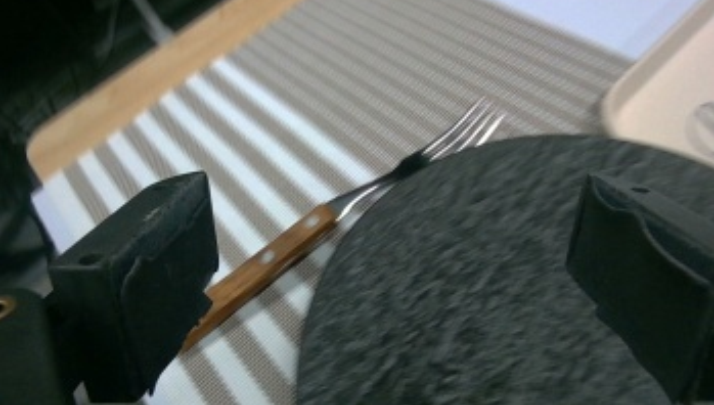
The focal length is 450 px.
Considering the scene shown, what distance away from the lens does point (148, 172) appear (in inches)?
11.11

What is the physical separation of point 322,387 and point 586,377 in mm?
98

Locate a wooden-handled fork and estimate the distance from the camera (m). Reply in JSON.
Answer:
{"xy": [293, 244], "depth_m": 0.213}

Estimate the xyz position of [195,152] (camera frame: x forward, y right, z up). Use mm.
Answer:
(283, -102, 32)

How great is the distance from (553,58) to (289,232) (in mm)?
187

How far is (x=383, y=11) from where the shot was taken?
32.3cm

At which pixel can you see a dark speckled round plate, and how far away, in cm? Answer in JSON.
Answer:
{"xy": [545, 338], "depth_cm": 16.6}

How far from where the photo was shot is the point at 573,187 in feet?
0.642

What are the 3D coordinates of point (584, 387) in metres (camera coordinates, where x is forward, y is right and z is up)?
(0.156, 0.082, -0.067)

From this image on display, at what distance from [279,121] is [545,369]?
20.3cm

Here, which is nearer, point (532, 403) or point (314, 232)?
point (532, 403)

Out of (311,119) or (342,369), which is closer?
(342,369)

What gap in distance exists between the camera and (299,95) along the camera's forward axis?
0.960 ft

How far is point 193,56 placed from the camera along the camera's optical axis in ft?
1.191

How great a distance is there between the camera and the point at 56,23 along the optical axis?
1.339 metres

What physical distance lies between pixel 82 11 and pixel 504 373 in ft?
5.573

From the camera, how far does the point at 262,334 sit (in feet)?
0.673

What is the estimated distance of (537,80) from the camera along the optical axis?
257 mm

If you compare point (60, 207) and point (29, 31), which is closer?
point (60, 207)
